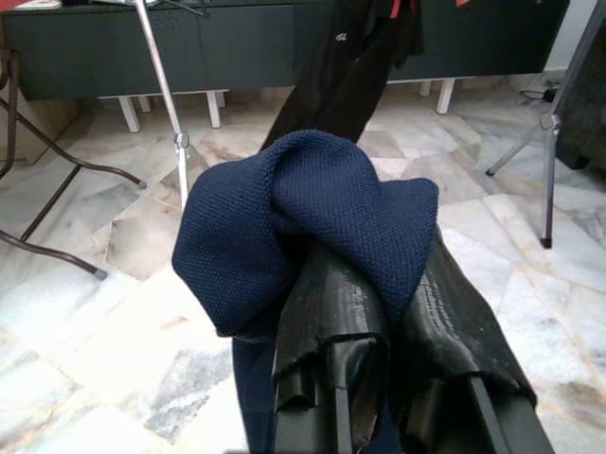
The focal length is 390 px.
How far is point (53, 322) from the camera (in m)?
0.991
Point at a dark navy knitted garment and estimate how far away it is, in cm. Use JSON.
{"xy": [312, 186], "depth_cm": 7.6}
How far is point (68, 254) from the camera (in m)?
1.048
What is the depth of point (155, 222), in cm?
129.5
